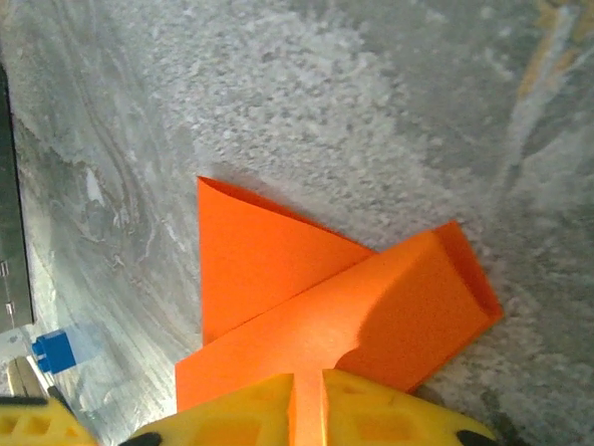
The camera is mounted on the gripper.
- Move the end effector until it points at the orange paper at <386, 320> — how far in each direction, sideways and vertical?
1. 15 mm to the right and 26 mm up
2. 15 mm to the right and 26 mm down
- 1
